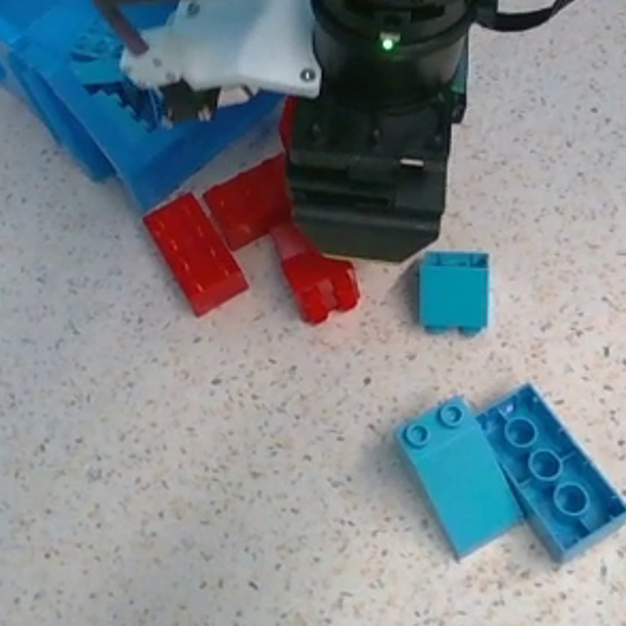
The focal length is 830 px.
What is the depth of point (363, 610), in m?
0.336
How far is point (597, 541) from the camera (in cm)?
33.0
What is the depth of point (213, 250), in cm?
43.5
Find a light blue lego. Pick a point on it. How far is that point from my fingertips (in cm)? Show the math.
Where the fingertips would meet: at (279, 501), depth: about 9.3 cm
Light blue lego: at (446, 448), depth: about 33.1 cm
Ahead = object depth - fingertip depth = 33.1 - 9.3 = 23.8 cm
Right of the fingertips: about 7.0 cm
Down from the fingertips: about 6.6 cm
Straight-line distance = sqrt(ahead^2 + right^2 + down^2) = sqrt(23.8^2 + 7.0^2 + 6.6^2) = 25.7 cm
